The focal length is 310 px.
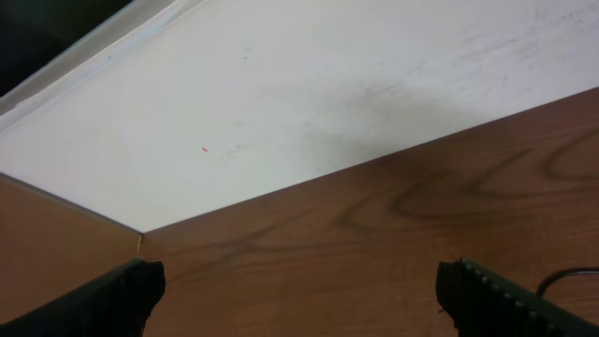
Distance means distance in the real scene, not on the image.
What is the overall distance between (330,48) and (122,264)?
658 millimetres

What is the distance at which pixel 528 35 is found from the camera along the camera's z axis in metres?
0.360

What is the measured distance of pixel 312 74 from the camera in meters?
0.395

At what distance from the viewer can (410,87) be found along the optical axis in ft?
1.368

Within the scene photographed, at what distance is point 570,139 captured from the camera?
1.334ft

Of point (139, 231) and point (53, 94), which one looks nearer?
point (53, 94)

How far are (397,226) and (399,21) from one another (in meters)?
0.281

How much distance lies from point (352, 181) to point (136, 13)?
1.300 feet

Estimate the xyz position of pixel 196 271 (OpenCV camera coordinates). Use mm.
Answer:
(-210, 204, 600)

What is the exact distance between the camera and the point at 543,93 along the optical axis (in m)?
0.431

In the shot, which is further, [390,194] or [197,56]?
[390,194]

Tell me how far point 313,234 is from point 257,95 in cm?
24.9

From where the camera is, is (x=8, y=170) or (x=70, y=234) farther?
(x=70, y=234)

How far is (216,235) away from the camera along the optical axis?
0.627 metres

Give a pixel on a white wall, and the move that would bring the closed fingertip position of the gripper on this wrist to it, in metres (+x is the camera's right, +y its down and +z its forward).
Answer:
[280,112], offset (-0.031, -0.116, 0.352)

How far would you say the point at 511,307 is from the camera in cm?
6.8

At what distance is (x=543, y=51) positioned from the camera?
0.378 metres

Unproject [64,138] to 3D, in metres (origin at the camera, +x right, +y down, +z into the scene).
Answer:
(-0.377, -0.049, 0.477)
